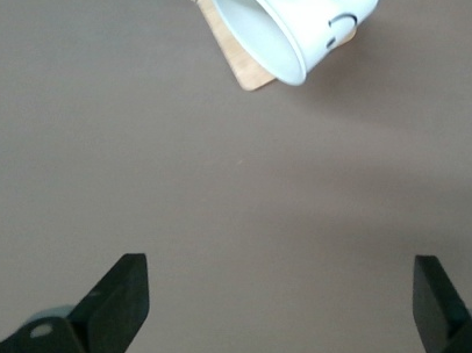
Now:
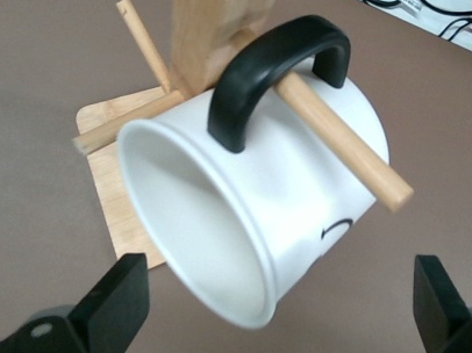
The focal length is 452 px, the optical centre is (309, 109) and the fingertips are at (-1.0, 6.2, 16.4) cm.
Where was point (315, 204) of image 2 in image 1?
[321, 5]
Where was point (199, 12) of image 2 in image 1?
out of view
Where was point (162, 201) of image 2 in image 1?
[244, 24]
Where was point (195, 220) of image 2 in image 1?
[267, 33]
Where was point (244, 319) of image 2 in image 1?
[294, 80]
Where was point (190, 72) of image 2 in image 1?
out of view
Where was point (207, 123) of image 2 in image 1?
out of view
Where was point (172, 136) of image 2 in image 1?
out of view
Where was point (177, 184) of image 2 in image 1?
[248, 11]
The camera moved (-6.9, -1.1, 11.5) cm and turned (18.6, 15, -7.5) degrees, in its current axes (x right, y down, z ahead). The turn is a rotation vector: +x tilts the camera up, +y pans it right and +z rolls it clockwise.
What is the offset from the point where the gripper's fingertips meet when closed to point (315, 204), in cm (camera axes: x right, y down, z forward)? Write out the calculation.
In image 1: (321, 5)
Lens distortion: small
Corrected for the turn = (321, 5) rotated by (-18.6, -15, 7.5) degrees = (205, 148)
Shift in x = 205 − 315 = -110 px
Pixels from centre = 205 − 309 = -104 px
Depth = (focal length × move right − pixels from centre × move ahead) ÷ shift = (452 × (-6.9) − (-104) × 11.5) ÷ (-110) = (-3118.8 − (-1196)) ÷ (-110) = -1922.8 ÷ (-110) = 17.5 cm
Right of the camera = (x − centre x) × depth ÷ focal length = (315 − 309) × 17.5 ÷ 452 = 0.2 cm
Down from the camera = (y − centre y) × depth ÷ focal length = (204 − 109) × 17.5 ÷ 452 = 3.7 cm
Offset = (right, down, depth) − fingertips = (0.2, 3.7, 17.5) − (-1.0, 6.2, 16.4) = (1.2, -2.5, 1.1) cm
If I closed now, would that point be between the fingertips? no
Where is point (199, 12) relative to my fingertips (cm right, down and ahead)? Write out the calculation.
In image 1: out of view, so can't triangulate
Depth ≈ 14.8 cm
Right of the camera = (x − centre x) × depth ÷ focal length = (199 − 309) × 14.8 ÷ 452 = -3.6 cm
Down from the camera = (y − centre y) × depth ÷ focal length = (12 − 109) × 14.8 ÷ 452 = -3.2 cm
Offset = (right, down, depth) − fingertips = (-3.6, -3.2, 14.8) − (-1.0, 6.2, 16.4) = (-2.6, -9.4, -1.6) cm
If I closed now, would that point be between the fingertips? no
